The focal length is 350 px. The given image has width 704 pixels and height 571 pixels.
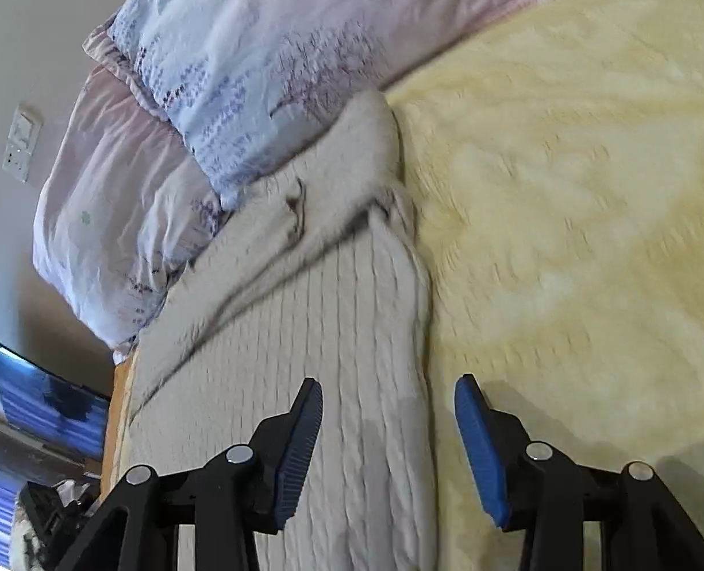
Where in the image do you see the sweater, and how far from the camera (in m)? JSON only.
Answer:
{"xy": [303, 325], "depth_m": 0.217}

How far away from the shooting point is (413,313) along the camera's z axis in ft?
0.51

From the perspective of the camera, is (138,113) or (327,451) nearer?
(327,451)

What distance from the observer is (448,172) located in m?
0.20

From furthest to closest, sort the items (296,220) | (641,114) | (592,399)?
(296,220) → (641,114) → (592,399)

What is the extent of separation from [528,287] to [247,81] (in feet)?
1.09

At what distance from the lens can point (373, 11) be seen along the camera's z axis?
0.25 m

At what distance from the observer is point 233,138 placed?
362mm

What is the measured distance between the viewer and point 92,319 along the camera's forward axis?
58.2cm

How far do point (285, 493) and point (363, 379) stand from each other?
91 millimetres

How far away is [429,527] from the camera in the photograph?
10.6 cm

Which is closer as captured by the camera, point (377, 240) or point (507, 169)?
point (507, 169)

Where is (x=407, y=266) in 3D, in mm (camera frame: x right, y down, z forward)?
(27, -9, 170)

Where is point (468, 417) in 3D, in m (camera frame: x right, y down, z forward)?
(0.036, 0.041, 0.101)

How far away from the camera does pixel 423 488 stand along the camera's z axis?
115 millimetres

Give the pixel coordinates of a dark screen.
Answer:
(45, 388)

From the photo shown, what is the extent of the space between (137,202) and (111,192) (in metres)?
0.05

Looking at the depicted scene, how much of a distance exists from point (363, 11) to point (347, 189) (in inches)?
7.36

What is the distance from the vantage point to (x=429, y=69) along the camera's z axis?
0.915 feet
